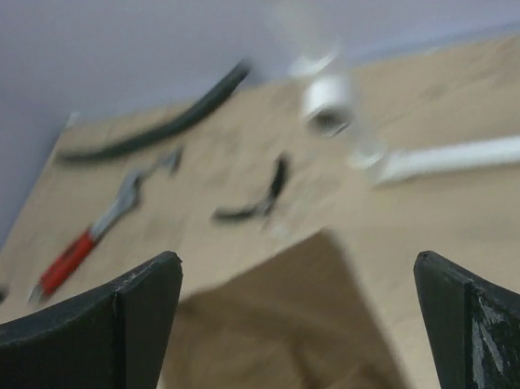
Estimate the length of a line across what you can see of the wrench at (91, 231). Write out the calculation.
Actual size: about 28.4 cm
Edge pixels: (31, 292), (172, 152)
Size in the image = sqrt((172 - 31)^2 + (292 - 152)^2) = 199 px
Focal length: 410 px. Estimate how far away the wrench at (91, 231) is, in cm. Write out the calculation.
Depth = focal length * actual size / size in the image = 410 * 28.4 / 199 = 58.5 cm
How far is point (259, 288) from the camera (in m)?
0.43
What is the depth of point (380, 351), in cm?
35.3
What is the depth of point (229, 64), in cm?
60.8
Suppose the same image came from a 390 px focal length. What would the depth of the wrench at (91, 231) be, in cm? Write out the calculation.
Depth = focal length * actual size / size in the image = 390 * 28.4 / 199 = 55.7 cm
